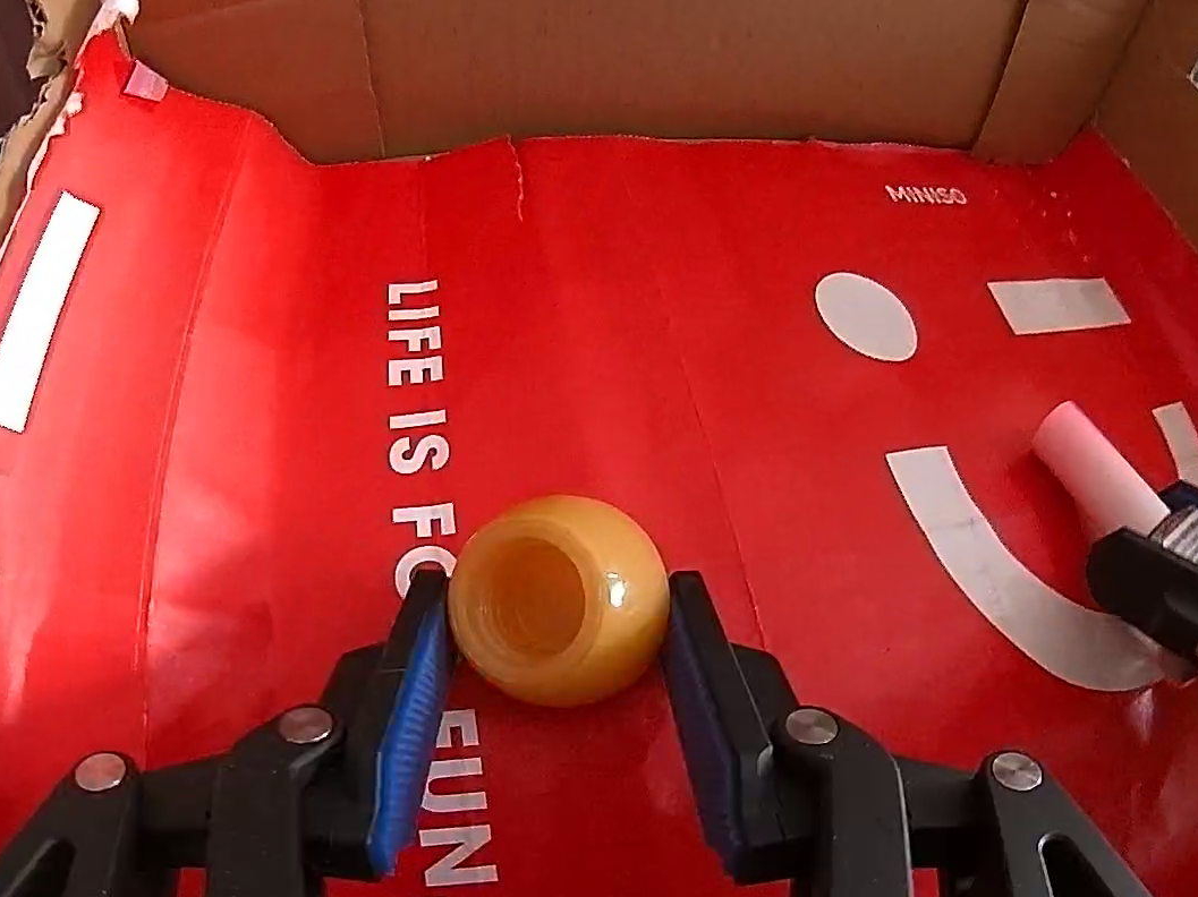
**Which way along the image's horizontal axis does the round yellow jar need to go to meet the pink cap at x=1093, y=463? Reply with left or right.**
Right

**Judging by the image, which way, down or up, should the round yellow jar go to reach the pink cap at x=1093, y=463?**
Up

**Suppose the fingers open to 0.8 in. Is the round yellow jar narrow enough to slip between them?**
No

